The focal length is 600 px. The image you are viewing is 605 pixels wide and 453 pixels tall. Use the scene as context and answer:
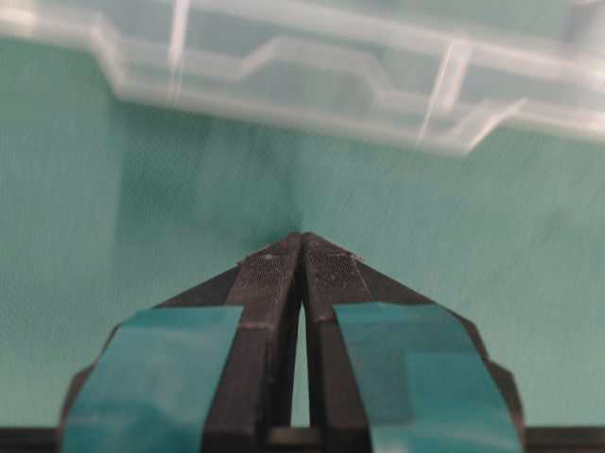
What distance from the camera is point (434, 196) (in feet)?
0.553

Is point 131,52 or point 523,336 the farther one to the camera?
point 523,336

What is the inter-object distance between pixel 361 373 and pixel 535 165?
0.382 ft

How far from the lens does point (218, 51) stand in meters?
0.146

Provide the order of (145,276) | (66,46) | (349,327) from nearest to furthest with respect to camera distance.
(349,327)
(66,46)
(145,276)

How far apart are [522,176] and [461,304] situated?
4.3 cm

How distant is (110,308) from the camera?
173 mm

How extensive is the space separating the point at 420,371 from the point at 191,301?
0.131 ft

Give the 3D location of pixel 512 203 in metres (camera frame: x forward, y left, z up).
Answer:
(0.172, -0.063, 0.005)

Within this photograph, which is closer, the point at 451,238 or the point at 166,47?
the point at 166,47

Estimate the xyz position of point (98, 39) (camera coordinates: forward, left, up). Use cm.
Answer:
(14.3, 4.6, 4.4)

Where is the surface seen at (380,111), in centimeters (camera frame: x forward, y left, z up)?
(15.7, -2.3, 2.9)

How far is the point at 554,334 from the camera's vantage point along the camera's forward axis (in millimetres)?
192

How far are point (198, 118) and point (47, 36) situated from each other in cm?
4.0

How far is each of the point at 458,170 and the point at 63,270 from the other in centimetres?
11.3

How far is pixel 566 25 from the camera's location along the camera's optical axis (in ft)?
0.500

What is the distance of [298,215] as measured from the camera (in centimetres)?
16.7

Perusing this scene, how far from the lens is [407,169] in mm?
164

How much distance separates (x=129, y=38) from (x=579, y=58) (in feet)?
0.376

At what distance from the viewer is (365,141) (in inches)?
6.29

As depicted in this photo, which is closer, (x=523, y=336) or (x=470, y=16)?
(x=470, y=16)

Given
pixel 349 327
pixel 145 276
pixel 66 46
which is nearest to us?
pixel 349 327

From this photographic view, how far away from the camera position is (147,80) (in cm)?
14.8
